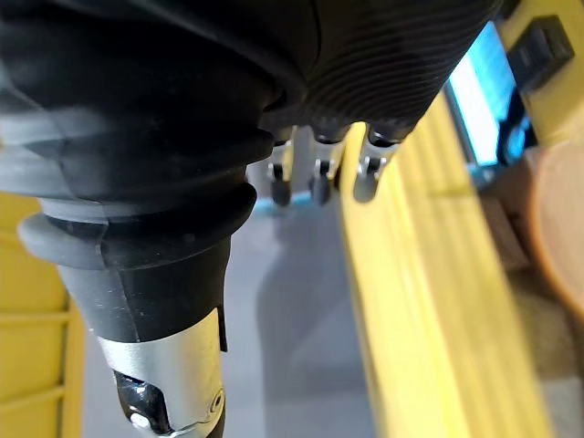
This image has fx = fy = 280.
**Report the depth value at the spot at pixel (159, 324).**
~9.1 centimetres.

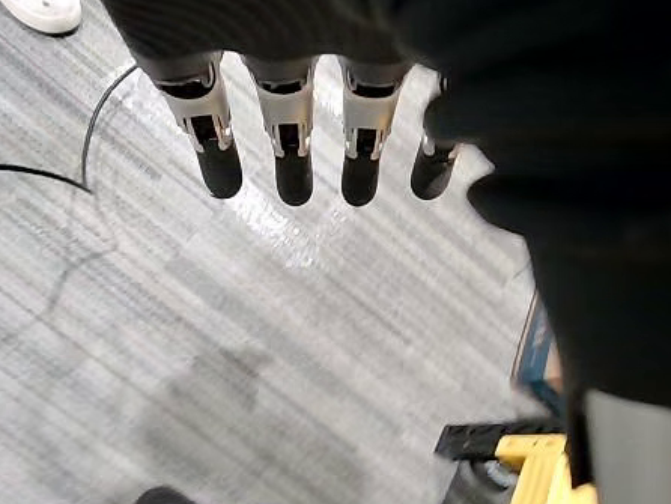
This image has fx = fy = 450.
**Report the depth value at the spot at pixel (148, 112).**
~63.8 centimetres.

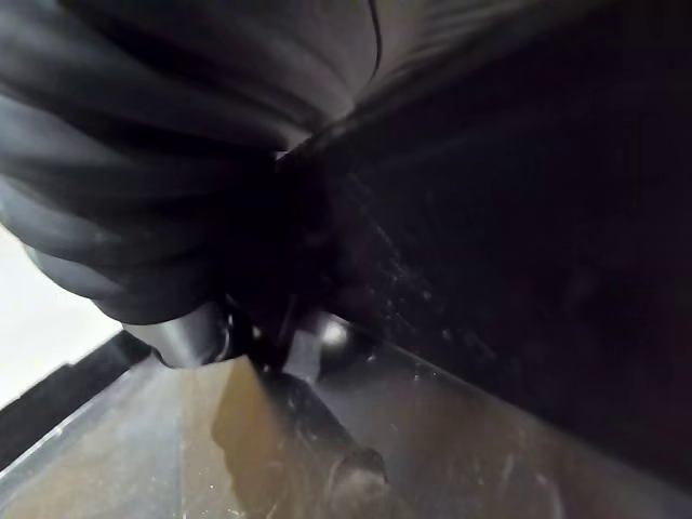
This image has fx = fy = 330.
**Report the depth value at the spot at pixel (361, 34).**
~6.8 centimetres.

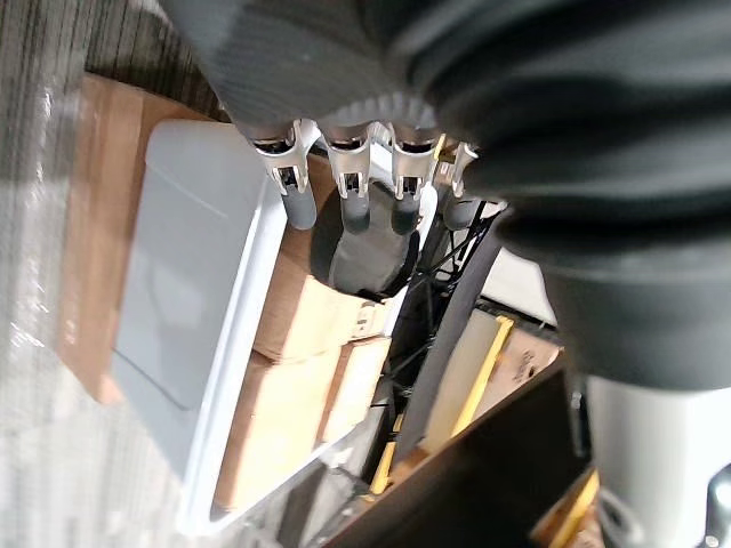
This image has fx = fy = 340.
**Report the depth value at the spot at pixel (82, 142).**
~55.1 centimetres.

